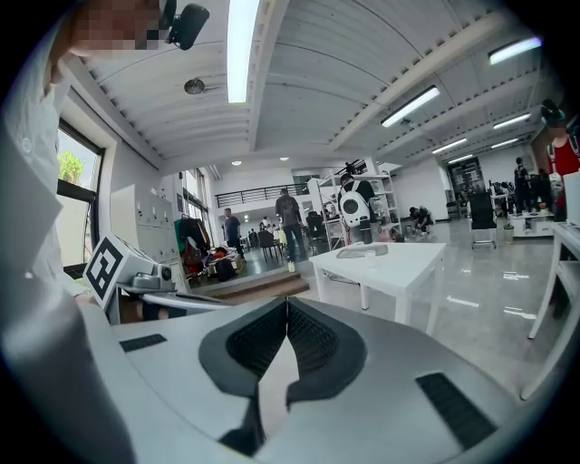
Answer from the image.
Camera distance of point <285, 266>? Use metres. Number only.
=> 2.80
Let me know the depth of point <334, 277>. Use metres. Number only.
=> 2.30
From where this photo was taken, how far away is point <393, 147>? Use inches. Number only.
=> 122
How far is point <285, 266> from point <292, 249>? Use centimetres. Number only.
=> 47
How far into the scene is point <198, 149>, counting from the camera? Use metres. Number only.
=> 2.19
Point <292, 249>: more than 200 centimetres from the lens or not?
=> yes
